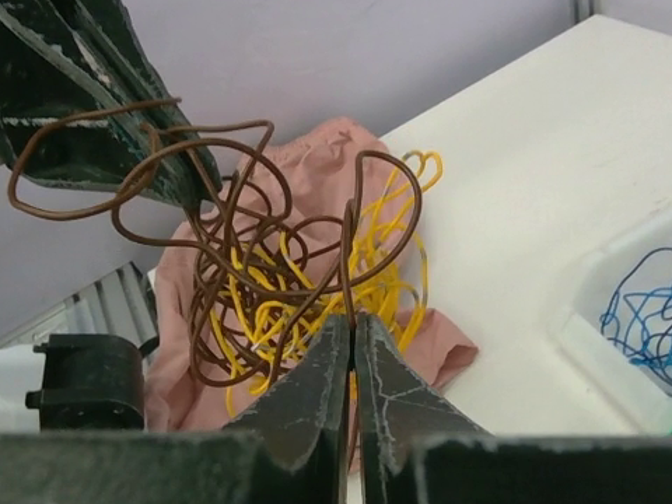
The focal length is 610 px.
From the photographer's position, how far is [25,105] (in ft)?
0.69

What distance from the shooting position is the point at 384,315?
0.52 meters

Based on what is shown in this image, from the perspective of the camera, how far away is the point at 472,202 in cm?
63.5

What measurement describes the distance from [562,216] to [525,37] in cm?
39.6

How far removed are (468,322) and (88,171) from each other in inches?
15.00

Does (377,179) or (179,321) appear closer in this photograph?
(179,321)

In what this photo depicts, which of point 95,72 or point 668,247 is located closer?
point 95,72

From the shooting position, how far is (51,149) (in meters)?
0.22

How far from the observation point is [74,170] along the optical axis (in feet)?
0.71

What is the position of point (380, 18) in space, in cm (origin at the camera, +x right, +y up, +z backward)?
(5.6, 28.8, -74.7)

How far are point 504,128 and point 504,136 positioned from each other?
0.057 ft

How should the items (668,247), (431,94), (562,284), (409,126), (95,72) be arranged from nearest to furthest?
(95,72) → (668,247) → (562,284) → (409,126) → (431,94)

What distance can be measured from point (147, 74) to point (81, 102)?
0.086 ft

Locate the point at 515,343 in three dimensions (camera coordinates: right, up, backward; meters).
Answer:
(0.149, -0.076, -0.494)

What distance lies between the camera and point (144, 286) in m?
0.72

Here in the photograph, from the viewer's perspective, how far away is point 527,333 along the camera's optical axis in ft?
1.63

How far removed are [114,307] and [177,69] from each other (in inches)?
10.95

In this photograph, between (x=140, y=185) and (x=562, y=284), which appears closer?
(x=140, y=185)

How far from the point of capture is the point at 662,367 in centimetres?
42.9

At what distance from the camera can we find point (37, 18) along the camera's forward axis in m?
0.18

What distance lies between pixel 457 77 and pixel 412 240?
1.088ft

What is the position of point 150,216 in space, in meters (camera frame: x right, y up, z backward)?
(-0.224, 0.043, -0.743)

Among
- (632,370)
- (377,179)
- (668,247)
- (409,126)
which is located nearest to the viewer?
(632,370)
